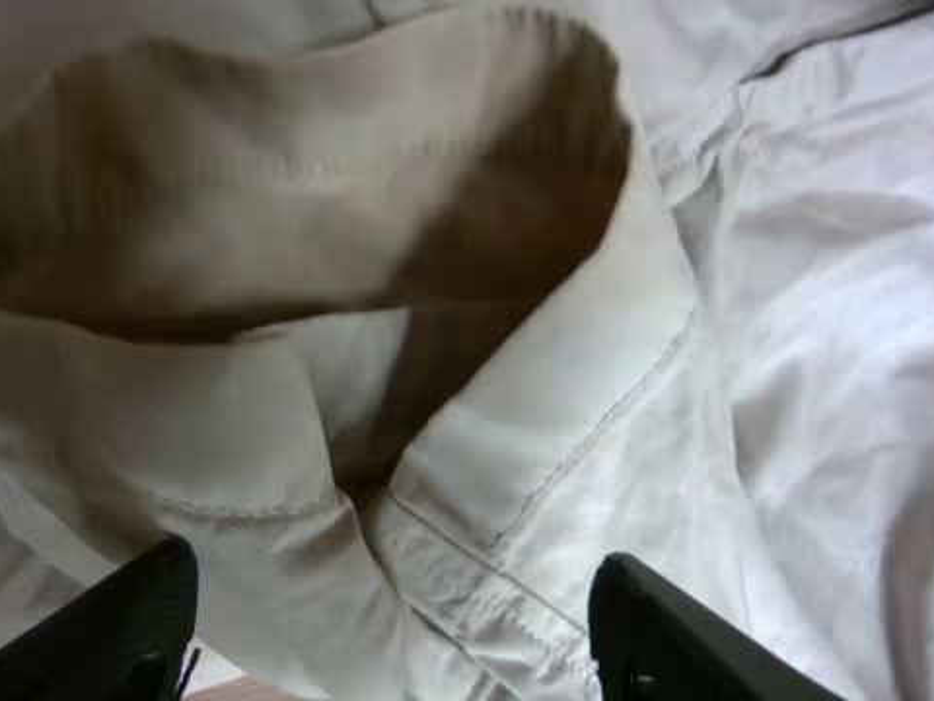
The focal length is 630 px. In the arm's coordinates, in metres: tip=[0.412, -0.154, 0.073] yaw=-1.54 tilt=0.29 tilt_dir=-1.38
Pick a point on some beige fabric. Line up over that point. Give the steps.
Beige fabric: at (294, 285)
Spot straight below the gripper: (316, 381)
Error right in the image ≈ -0.003 m
Error up in the image ≈ 0.022 m
Image right, in the arm's axes = (cos(yaw), sin(yaw)) = (cos(-1.54), sin(-1.54)) = (0.031, -1.000)
Image up, in the arm's axes = (-sin(yaw), cos(yaw)) = (1.000, 0.031)
Move = error right × image right + error up × image up = -0.003 × (0.031, -1.000) + 0.022 × (1.000, 0.031) = (0.022, 0.004) m
Goal = tip + move = (0.412, -0.154) + (0.022, 0.004) = (0.434, -0.150) m
Distance to move = √(0.022² + 0.004²) = 0.022 m
Lined up already (within 0.02 m)? 0.022 ≥ 0.02, so no
